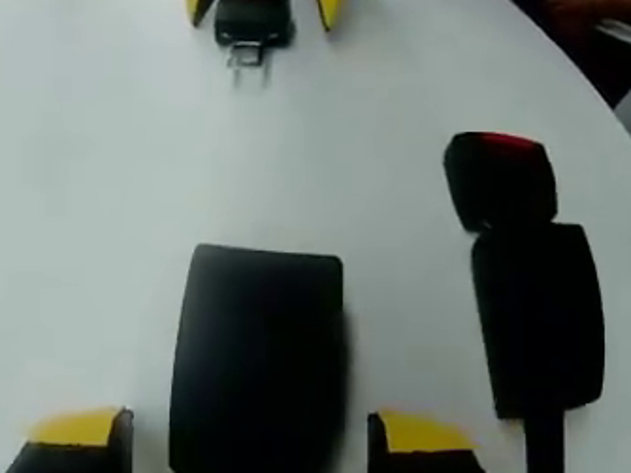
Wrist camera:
Input: Find the depth of the spot at (x=526, y=95). Give it in m. No need to be exact. Leave out the unit.
Output: 0.24
Input: The spot at (x=89, y=340) — depth (m)? No need to be exact. Leave out the unit.
Output: 0.12
Input: Find the depth of the spot at (x=270, y=242). Give it in m. No need to be exact. Leave out the unit.
Output: 0.16
Input: Depth of the spot at (x=78, y=440) from the viewer (m)? No need to be exact. Leave out the unit.
Output: 0.08
Input: Give me the depth of the spot at (x=475, y=49). Give it in m. No need to be exact. Leave out the unit.
Output: 0.27
Input: Please report the distance between the lens and the spot at (x=379, y=185). Give it in m. No need to be exact. Leave out the unit.
Output: 0.18
Input: Range to the spot at (x=200, y=159) (m)? No need to be exact. Leave out the unit.
Output: 0.18
